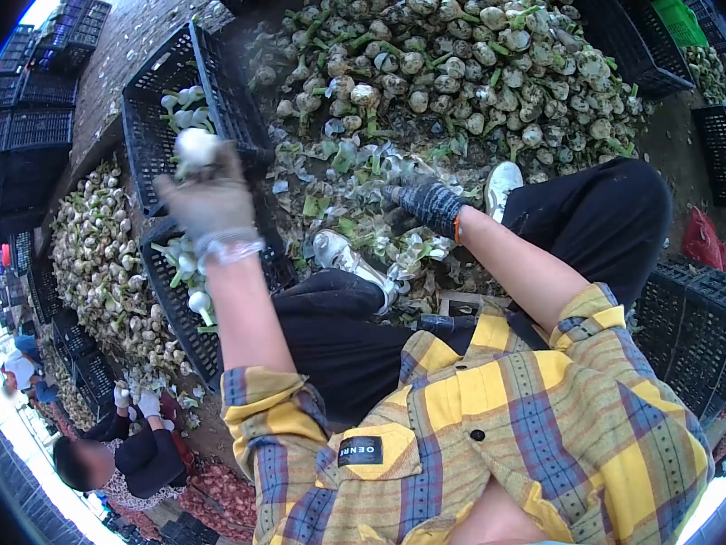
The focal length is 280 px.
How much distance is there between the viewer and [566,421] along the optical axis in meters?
0.15

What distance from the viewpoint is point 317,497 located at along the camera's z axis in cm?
17.8

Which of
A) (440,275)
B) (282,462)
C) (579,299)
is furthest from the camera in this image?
(440,275)

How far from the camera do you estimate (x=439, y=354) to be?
13.47 inches

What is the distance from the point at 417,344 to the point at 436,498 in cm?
23.1

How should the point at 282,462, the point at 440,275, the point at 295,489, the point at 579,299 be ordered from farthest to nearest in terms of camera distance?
1. the point at 440,275
2. the point at 579,299
3. the point at 282,462
4. the point at 295,489

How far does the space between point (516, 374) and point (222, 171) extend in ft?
1.25

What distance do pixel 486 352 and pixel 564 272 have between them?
139 mm

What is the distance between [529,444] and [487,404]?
0.183ft

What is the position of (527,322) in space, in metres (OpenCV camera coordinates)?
(0.220, 0.068, 0.325)

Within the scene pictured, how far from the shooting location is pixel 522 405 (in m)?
0.19

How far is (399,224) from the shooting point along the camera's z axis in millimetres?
415

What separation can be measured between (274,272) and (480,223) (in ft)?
1.63

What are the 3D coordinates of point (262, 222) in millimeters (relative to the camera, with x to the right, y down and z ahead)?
(-251, -123, 658)

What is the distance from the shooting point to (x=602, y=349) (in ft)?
0.57

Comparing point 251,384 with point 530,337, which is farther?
point 530,337

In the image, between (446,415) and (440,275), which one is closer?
(446,415)

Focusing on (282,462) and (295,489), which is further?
(282,462)

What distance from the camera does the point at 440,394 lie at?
0.25 meters

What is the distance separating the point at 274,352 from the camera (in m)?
0.27

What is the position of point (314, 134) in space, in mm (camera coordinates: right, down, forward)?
(-123, -344, 633)

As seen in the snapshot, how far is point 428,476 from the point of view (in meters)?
0.18

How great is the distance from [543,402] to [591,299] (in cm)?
12.4
